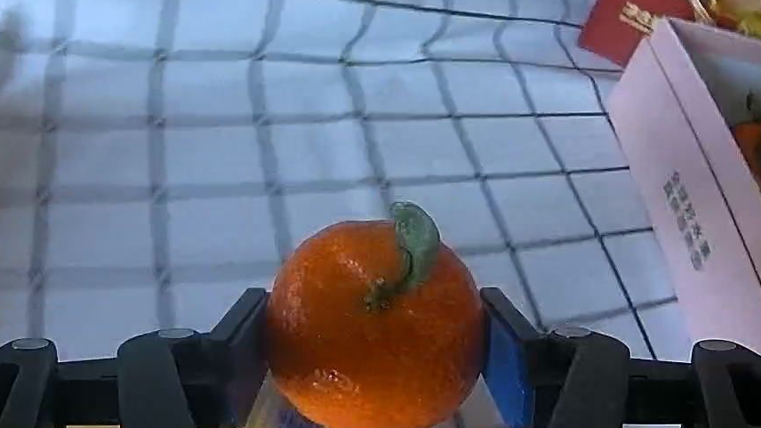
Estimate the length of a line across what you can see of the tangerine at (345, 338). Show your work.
True size ~ 4.4 cm
Edge pixels: (269, 365), (477, 293)
Size in pixels = sqrt((477 - 269)**2 + (365 - 293)**2) = 220 px
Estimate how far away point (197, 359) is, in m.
0.098
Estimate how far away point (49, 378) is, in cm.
8.2
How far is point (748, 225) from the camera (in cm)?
23.6
